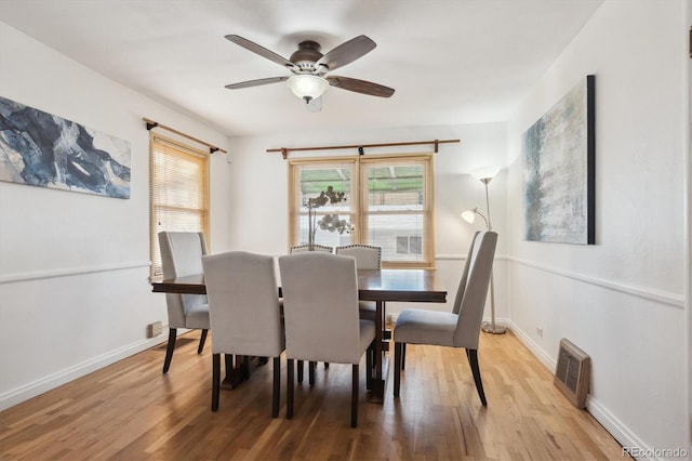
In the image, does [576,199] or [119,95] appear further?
[119,95]

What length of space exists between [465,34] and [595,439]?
2.51m

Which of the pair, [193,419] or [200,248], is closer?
[193,419]

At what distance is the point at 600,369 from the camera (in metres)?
2.11

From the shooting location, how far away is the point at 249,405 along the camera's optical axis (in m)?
2.32

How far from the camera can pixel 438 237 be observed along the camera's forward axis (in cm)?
448

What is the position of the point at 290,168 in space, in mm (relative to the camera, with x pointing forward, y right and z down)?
(4867, -749, -836)

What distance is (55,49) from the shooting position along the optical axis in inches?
103

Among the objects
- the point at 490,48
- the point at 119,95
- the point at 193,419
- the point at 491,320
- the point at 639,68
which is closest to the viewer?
the point at 639,68

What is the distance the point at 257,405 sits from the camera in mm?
2324

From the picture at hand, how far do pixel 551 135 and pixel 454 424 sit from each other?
85.9 inches

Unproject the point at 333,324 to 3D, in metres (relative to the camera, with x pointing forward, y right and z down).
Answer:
(2.05, -0.07, 0.53)

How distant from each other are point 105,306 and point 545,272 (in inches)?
147

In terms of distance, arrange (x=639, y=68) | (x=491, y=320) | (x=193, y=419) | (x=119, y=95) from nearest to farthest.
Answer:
(x=639, y=68), (x=193, y=419), (x=119, y=95), (x=491, y=320)

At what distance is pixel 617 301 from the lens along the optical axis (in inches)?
76.2

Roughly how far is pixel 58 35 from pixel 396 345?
3066mm

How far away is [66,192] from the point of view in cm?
274

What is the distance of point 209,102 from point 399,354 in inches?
119

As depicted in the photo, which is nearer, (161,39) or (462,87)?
(161,39)

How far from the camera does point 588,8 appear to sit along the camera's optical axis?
2137mm

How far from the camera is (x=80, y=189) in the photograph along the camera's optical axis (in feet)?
9.29

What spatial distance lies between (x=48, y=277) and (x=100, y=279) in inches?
17.5

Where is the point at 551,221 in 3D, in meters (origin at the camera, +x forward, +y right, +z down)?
(2.79, 1.59, -0.07)
